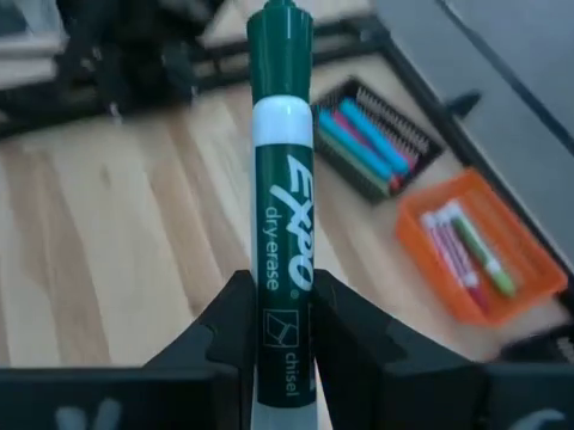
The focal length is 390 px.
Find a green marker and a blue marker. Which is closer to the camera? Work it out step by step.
Green marker: at (281, 23), depth ≈ 9.7 cm
Blue marker: at (350, 111), depth ≈ 50.3 cm
Depths: 9.7 < 50.3
Answer: green marker
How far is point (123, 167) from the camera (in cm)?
47.7
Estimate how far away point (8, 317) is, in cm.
38.8
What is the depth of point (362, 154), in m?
0.477
